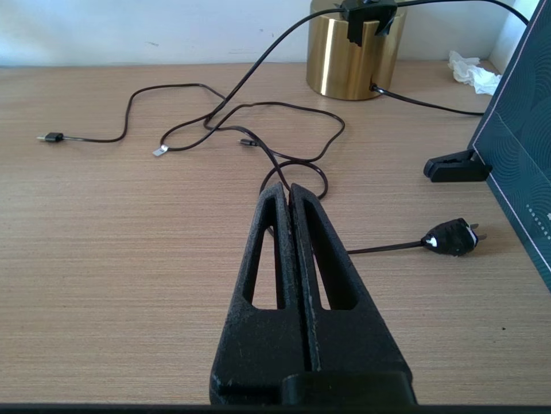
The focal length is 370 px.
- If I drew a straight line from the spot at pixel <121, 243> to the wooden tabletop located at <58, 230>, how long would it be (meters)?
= 0.068
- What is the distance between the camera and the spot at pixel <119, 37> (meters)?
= 0.547
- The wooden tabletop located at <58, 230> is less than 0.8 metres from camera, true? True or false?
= True
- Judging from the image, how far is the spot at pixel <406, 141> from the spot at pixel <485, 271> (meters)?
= 0.182
